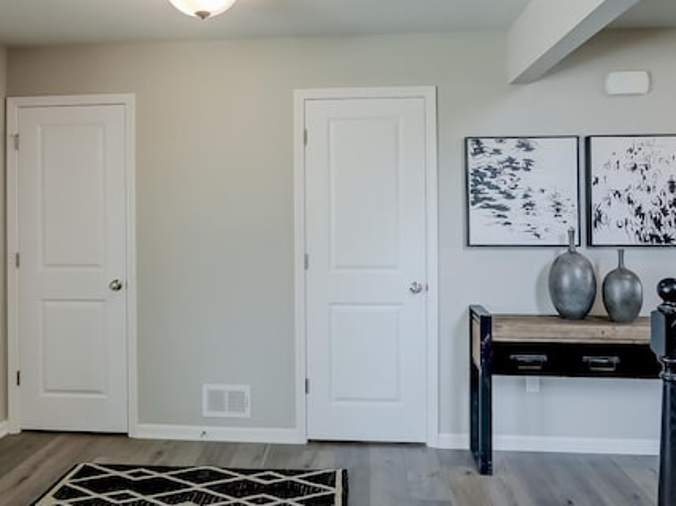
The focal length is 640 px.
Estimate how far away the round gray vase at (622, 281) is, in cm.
323.8
